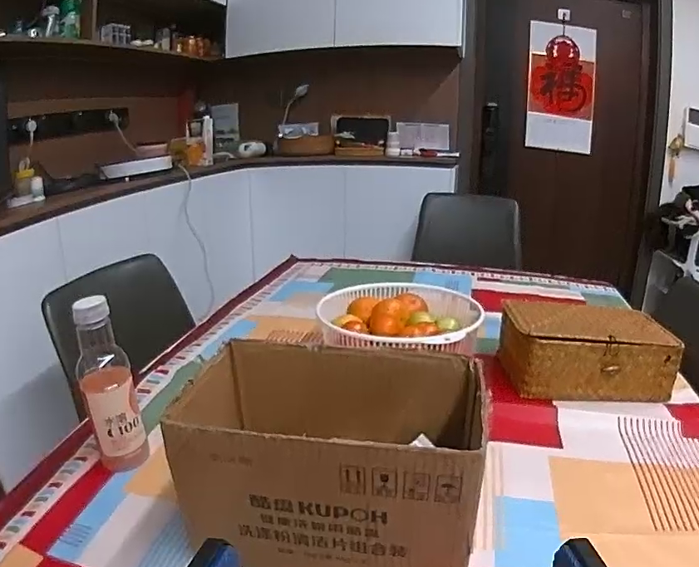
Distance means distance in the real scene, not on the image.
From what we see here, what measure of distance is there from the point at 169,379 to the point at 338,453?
479mm

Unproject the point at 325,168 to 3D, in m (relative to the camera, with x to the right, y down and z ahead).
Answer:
(-0.107, -0.496, 2.170)

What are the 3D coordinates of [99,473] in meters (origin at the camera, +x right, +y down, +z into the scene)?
(-0.293, 0.200, 0.509)

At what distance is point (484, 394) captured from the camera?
0.360 metres

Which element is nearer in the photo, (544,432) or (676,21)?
(544,432)

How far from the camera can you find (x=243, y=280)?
2246 mm

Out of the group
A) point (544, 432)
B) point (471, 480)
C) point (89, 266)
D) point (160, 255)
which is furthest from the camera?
point (160, 255)

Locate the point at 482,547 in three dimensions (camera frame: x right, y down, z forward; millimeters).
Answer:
(117, 230, 397)

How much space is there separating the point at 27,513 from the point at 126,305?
0.657 m

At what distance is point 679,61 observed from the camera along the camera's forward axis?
1.911 metres

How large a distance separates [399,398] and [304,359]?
94mm

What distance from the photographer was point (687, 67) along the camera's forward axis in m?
1.906

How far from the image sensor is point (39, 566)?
365 millimetres

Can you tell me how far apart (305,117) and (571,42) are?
1346 mm

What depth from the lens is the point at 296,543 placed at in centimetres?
35.2

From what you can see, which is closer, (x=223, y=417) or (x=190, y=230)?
(x=223, y=417)

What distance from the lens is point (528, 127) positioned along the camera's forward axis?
235.8 cm

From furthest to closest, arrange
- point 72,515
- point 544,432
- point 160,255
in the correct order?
point 160,255
point 544,432
point 72,515

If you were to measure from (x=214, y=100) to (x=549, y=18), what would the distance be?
1698 mm

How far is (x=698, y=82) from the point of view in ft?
6.266

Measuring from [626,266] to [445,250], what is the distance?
116.7cm

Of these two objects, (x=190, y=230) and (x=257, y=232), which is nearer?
(x=190, y=230)

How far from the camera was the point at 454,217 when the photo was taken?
73.49 inches
